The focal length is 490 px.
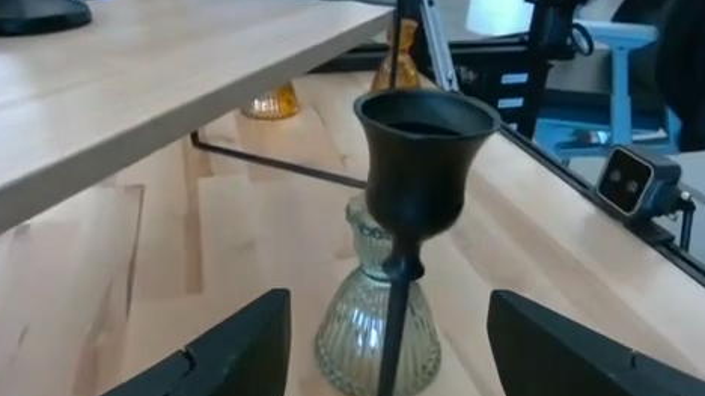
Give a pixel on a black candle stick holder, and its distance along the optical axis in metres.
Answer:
(407,175), 0.105 metres

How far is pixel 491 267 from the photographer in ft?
1.098

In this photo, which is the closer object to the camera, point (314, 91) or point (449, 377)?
point (449, 377)

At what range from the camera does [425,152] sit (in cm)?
10.1

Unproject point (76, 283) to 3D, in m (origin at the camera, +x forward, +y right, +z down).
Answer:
(0.304, -0.176, 0.055)

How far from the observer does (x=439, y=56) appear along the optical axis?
2.295ft

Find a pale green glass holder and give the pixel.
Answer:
(377, 332)

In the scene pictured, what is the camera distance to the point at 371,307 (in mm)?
235

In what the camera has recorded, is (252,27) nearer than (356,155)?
Yes

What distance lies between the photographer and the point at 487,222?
385 millimetres

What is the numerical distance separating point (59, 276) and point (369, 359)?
0.711ft

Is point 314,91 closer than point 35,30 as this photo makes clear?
No

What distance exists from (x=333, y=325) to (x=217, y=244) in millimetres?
144

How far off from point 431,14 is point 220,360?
2.345 feet

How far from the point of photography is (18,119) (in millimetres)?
158

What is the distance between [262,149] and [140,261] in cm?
19.3

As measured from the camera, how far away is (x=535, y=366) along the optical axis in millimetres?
84

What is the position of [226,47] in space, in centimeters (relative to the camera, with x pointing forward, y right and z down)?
(24.6, -6.3, -7.5)

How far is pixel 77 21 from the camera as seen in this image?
265 millimetres
